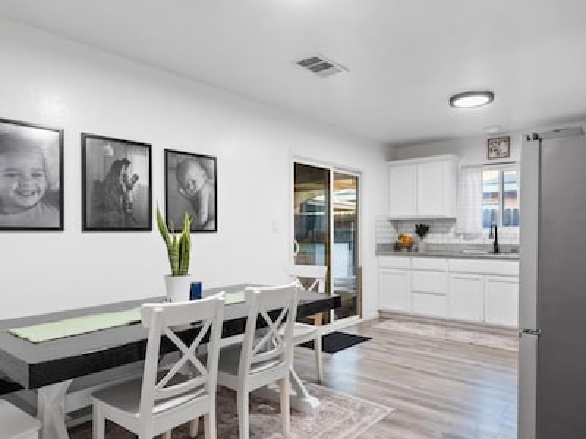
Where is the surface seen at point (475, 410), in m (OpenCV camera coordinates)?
(1.22, 1.28, 2.79)

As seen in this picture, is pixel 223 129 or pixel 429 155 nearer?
pixel 223 129

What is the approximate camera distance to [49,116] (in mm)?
2647

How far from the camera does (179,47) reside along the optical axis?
2.90 m

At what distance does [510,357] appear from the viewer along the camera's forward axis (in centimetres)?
395

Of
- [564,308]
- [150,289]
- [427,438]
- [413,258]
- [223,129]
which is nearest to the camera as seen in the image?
[564,308]

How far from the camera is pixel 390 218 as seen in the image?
6.03m

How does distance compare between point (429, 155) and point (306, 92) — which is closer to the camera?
point (306, 92)

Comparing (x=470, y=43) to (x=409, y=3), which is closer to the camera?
(x=409, y=3)

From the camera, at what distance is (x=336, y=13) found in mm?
2402

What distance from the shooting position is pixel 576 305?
201 cm

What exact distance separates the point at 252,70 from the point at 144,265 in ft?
5.47

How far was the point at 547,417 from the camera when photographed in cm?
208

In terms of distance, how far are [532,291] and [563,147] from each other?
0.74m

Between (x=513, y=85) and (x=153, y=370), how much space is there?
348 centimetres

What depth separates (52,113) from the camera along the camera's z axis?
2.66 m

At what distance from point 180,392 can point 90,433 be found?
1.13m

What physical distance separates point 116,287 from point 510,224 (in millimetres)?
4582

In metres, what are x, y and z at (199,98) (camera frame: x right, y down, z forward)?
(-0.75, -0.98, 3.53)

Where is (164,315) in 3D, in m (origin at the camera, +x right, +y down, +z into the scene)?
(-0.50, 0.38, 1.68)

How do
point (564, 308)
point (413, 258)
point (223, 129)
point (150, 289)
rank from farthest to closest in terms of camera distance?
point (413, 258) → point (223, 129) → point (150, 289) → point (564, 308)

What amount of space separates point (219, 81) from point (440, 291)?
11.8 ft

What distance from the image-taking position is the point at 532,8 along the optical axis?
2309mm
